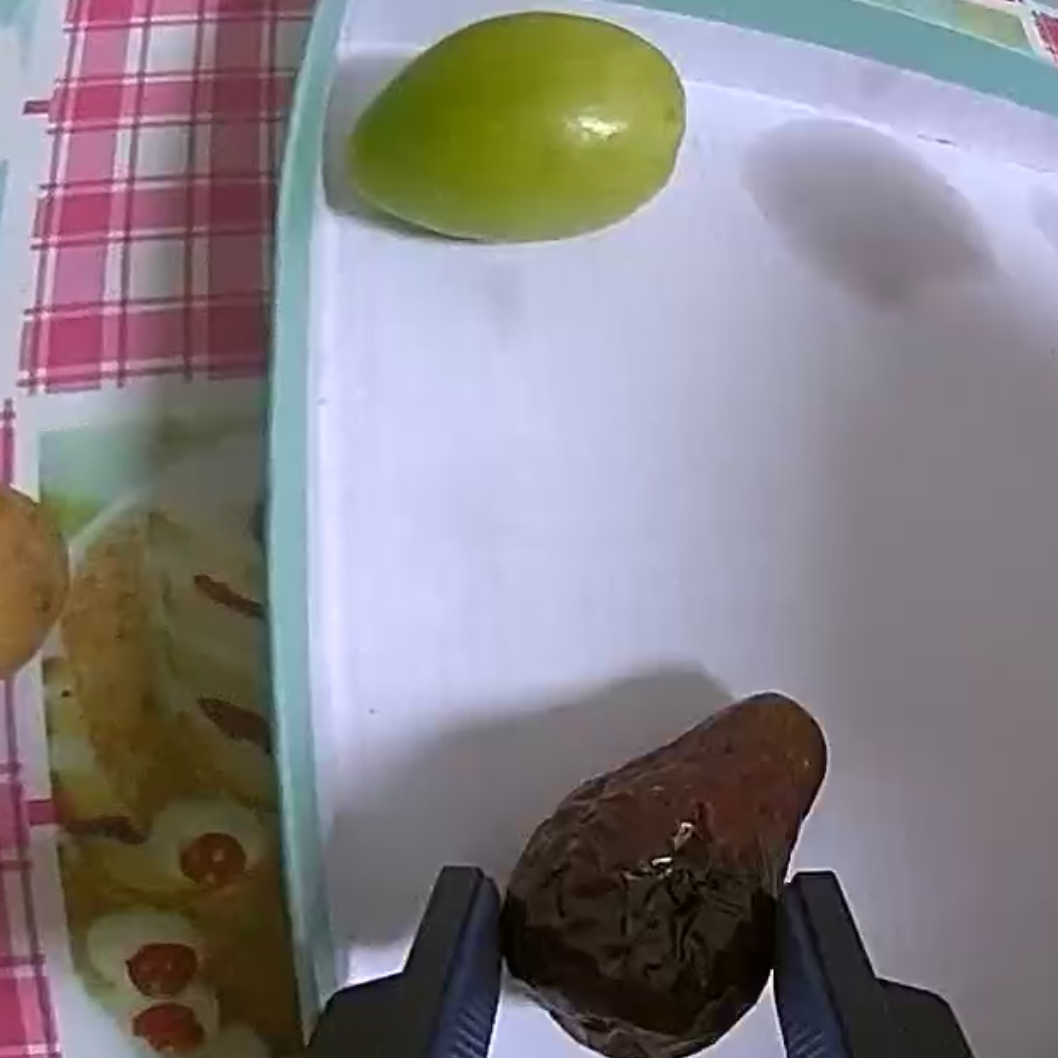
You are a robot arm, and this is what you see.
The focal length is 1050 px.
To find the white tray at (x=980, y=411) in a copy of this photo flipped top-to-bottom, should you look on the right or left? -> Right
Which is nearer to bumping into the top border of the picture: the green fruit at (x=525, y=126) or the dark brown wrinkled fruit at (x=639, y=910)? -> The green fruit
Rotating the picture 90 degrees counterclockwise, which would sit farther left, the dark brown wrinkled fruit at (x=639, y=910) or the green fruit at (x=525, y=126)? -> The green fruit
